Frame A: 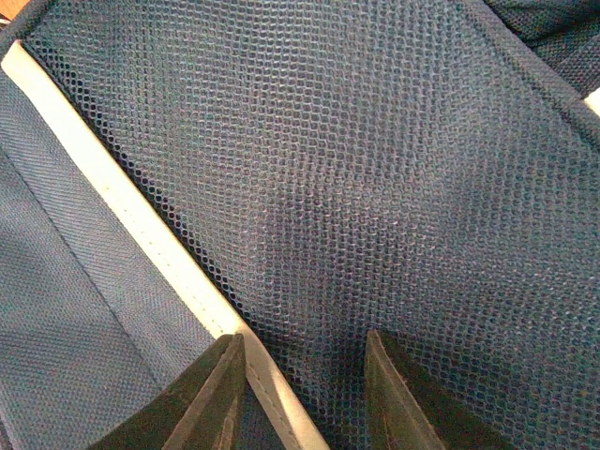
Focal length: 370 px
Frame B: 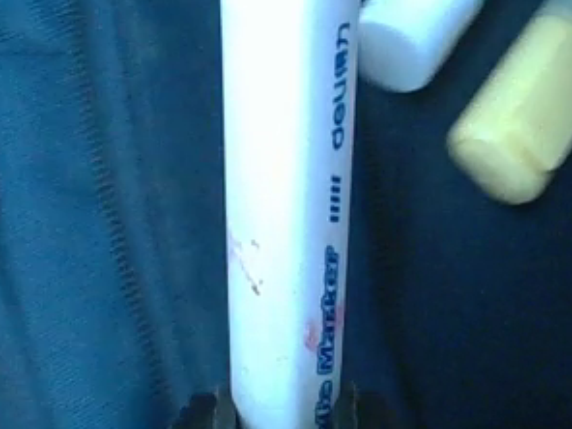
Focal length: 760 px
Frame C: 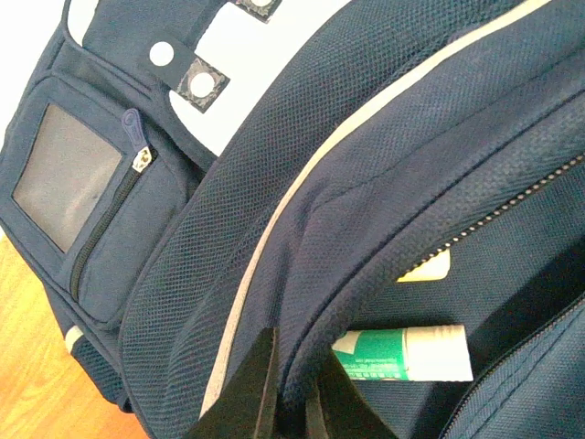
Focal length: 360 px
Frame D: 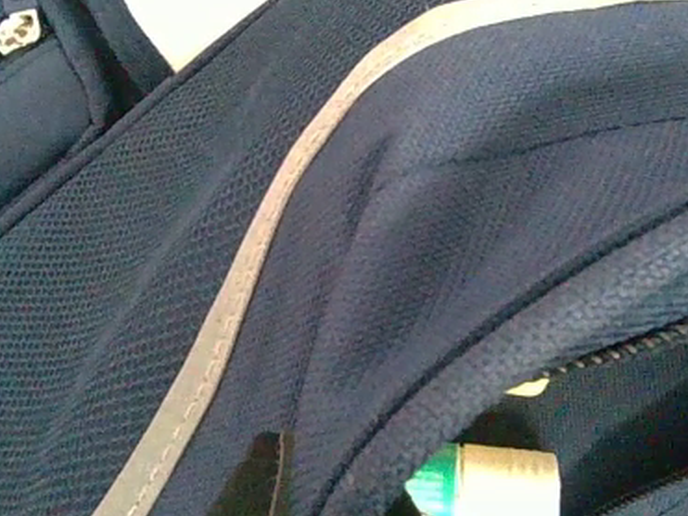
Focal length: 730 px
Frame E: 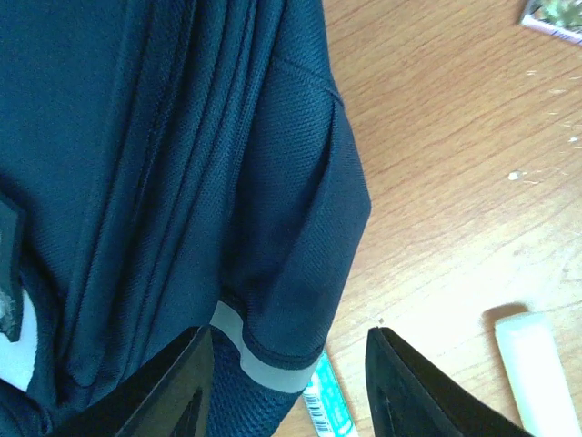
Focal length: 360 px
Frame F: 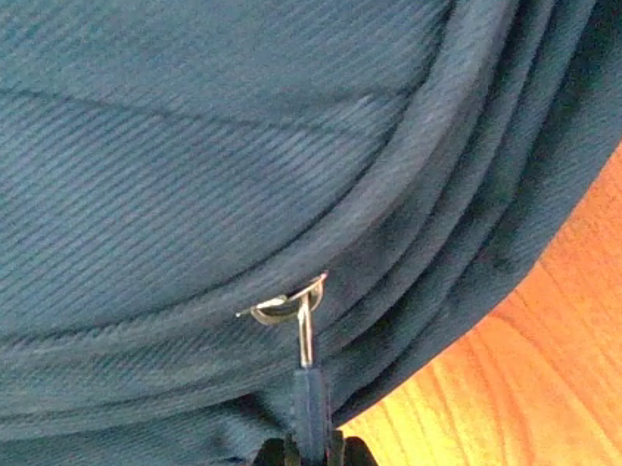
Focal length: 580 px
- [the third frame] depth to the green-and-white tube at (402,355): 16 cm.
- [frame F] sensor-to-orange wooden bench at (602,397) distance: 16 cm.
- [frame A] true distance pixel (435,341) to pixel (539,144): 5 cm.
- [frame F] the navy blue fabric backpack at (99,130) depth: 8 cm.
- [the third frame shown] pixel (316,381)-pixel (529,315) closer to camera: Pixel (316,381).
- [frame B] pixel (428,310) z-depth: 17 cm.
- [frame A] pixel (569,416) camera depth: 9 cm.
